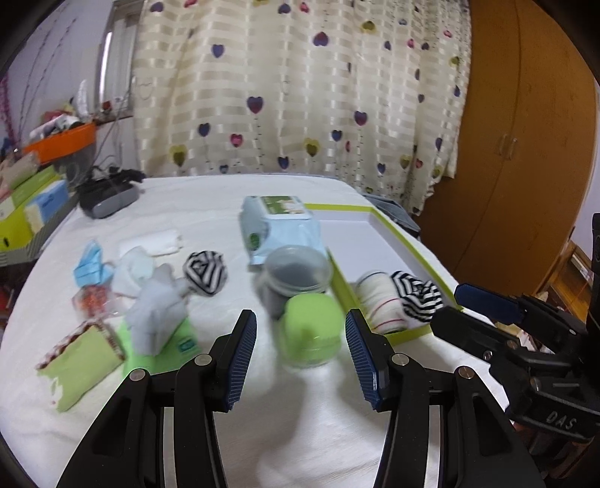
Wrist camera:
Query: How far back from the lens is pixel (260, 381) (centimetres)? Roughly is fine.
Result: 18cm.
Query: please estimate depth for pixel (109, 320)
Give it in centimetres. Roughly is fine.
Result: About 19cm.
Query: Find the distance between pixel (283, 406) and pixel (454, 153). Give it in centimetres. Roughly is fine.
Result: approx 117cm
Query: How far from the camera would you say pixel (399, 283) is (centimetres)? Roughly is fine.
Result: Roughly 28cm from the viewpoint.
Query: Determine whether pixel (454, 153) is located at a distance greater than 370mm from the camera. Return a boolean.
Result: True
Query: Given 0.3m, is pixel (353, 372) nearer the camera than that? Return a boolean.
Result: True
